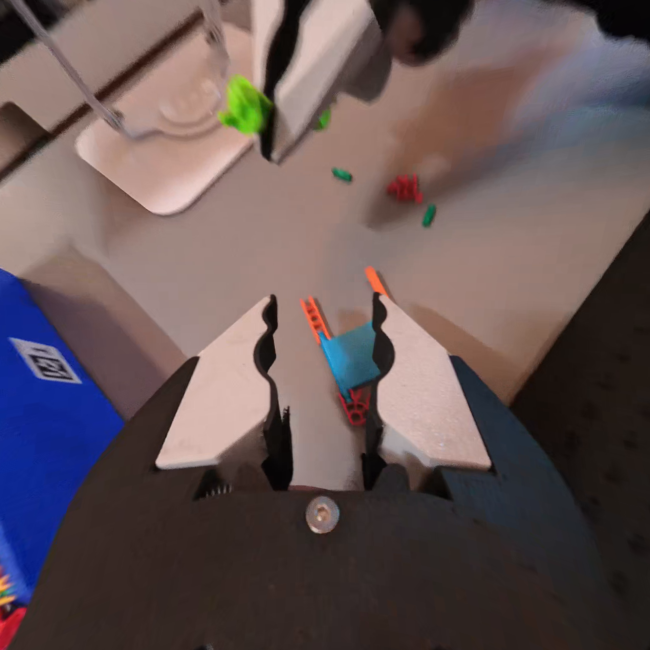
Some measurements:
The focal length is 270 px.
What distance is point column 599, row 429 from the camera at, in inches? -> I'd say 6.0 in.
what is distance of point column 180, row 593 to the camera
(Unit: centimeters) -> It's roughly 4.1 cm from the lens.
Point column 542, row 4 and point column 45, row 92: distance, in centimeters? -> Roughly 55.3 cm.
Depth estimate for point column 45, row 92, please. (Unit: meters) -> Roughly 0.323 m from the viewpoint.
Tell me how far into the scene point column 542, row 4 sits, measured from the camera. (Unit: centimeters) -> Somewhere near 27.4 cm.
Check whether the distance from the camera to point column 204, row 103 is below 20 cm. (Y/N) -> N.
